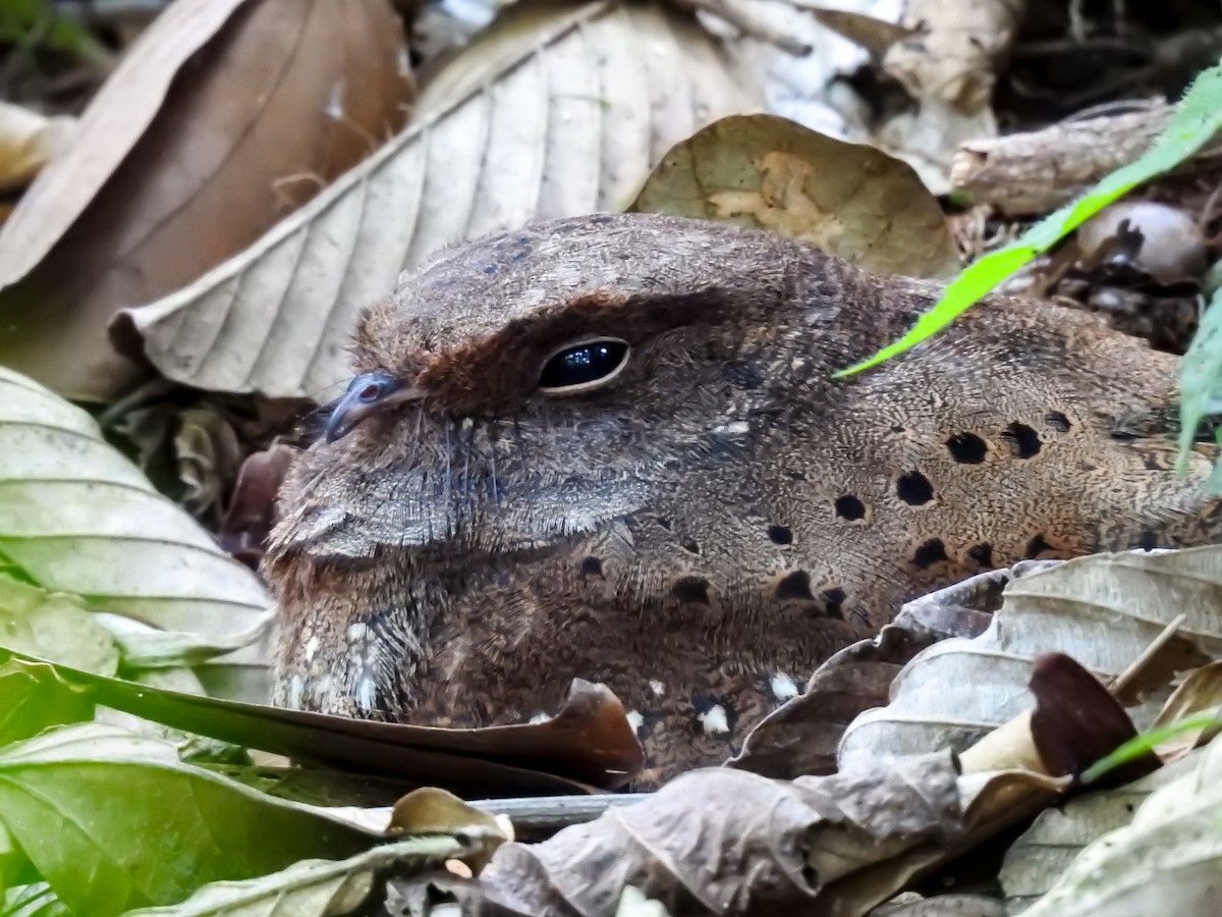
The range from the camera to the spot at pixel (1038, 758) is fifteen centimetres.
The small round brown nut at pixel (1156, 239) is at a depth of twenty-three centimetres.
The estimated depth of the curled dry leaf at pixel (807, 194) from the camera is twenty-three centimetres.
The camera is separated from the spot at pixel (272, 340) by twenty-four centimetres.
Taking depth into account, the small round brown nut at pixel (1156, 239) and the curled dry leaf at pixel (807, 194) are four centimetres apart.
The depth of the spot at pixel (169, 550) is twenty-one centimetres.
